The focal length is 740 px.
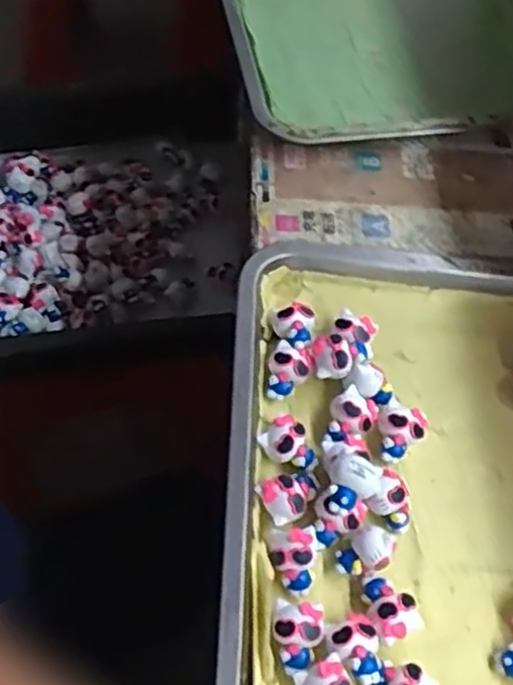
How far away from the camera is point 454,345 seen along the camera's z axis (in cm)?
47.8

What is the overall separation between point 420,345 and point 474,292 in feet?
0.17

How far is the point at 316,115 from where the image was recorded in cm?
55.5

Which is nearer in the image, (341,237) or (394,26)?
(341,237)

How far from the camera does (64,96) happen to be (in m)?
0.77

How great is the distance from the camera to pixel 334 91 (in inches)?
22.55

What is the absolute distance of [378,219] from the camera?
51.8cm

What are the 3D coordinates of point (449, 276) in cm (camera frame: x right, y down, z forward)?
(12.4, -4.3, 48.8)

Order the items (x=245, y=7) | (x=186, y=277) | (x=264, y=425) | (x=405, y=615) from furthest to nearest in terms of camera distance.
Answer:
1. (x=186, y=277)
2. (x=245, y=7)
3. (x=264, y=425)
4. (x=405, y=615)

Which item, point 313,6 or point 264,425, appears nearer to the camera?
point 264,425

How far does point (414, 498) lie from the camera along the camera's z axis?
42.3 centimetres

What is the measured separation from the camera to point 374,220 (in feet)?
1.70

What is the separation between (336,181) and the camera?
529mm

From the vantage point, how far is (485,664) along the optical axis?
1.288 feet

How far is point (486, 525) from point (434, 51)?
1.262ft

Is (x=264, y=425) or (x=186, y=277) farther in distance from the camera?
(x=186, y=277)

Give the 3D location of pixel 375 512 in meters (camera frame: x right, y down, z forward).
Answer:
(0.064, 0.092, 0.406)

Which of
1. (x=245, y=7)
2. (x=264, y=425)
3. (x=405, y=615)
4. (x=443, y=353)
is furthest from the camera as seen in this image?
(x=245, y=7)

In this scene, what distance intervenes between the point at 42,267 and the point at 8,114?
0.643ft

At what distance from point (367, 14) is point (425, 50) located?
0.189ft

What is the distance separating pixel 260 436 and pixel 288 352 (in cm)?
5.6

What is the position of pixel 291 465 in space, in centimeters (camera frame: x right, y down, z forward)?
(1.9, 6.8, 41.2)

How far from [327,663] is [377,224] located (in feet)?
0.94
